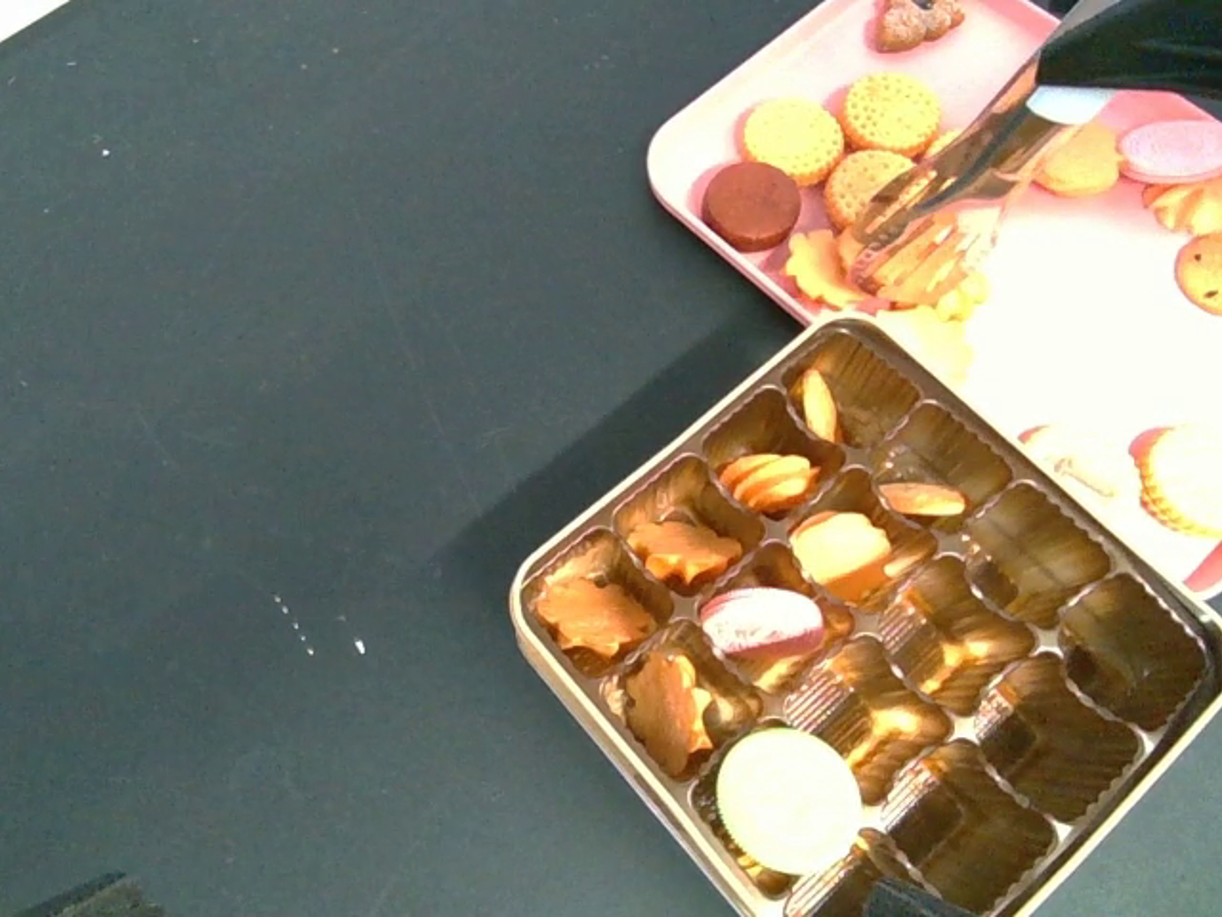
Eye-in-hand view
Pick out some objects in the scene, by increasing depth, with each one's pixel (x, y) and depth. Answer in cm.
1. leaf-shaped cookie: [667, 702], 28.4 cm
2. pink oval cookie: [755, 621], 29.2 cm
3. leaf-shaped cookie: [600, 619], 30.2 cm
4. almond cookie: [904, 497], 30.9 cm
5. almond cookie: [820, 411], 32.1 cm
6. almond cookie: [814, 264], 37.1 cm
7. round chocolate cookie: [753, 207], 38.3 cm
8. almond cookie: [1089, 163], 38.6 cm
9. almond cookie: [858, 178], 38.9 cm
10. almond cookie: [795, 136], 40.2 cm
11. almond cookie: [898, 113], 40.3 cm

